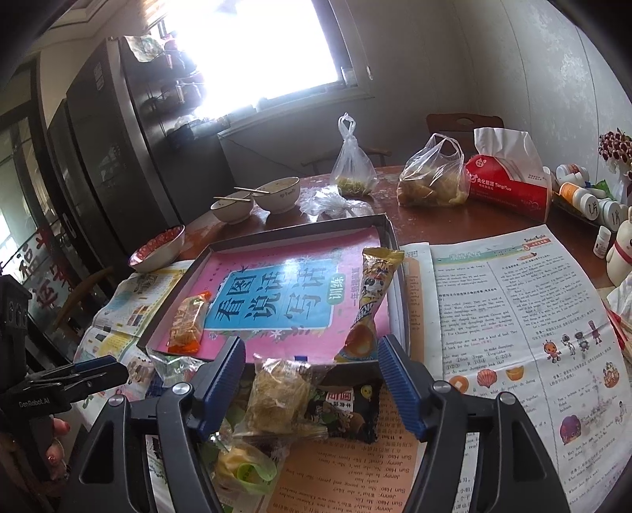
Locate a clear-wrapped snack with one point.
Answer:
(279, 397)

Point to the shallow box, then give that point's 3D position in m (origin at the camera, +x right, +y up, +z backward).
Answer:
(391,233), at (0.097, 0.053, -0.288)

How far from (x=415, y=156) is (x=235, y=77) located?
1.30m

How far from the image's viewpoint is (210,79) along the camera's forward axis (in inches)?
38.63

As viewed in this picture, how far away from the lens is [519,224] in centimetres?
28.3

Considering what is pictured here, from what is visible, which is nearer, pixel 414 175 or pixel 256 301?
pixel 256 301

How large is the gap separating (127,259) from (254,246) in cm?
115.7

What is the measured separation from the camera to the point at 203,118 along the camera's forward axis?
0.89 metres

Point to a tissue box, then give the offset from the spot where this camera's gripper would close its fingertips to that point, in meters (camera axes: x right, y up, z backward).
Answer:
(510, 186), offset (0.336, 0.191, -0.163)

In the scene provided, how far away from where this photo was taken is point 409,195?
39.6cm

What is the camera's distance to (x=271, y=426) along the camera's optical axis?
13.4cm

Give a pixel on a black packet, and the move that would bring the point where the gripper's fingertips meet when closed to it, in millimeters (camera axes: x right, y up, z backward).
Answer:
(356,410), offset (28, -56, -18)

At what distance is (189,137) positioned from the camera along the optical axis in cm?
81.2

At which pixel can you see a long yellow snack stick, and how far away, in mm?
(369, 300), 189 mm

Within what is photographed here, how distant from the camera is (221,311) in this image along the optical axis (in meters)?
0.29

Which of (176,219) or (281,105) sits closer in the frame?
(176,219)

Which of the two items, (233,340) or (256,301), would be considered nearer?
(233,340)

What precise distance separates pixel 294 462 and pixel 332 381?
74 millimetres

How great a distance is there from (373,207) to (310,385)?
1.228 feet

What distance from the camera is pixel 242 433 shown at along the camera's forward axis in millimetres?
138

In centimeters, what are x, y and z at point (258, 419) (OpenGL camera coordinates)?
(-3.6, -9.4, -13.7)

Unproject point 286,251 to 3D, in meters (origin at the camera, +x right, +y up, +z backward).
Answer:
(-0.040, 0.037, -0.361)
